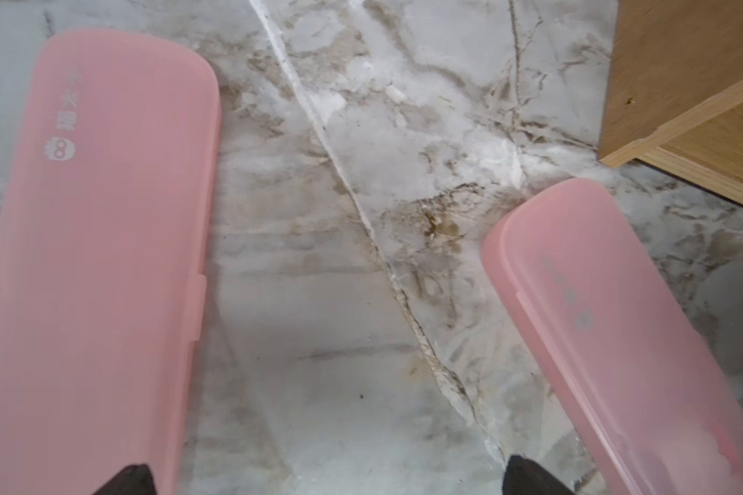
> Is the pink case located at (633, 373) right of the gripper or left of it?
right
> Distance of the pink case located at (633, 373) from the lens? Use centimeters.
16.8
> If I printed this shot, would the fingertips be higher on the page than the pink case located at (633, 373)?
no
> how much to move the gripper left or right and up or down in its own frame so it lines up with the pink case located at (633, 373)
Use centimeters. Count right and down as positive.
(14.1, 2.6)
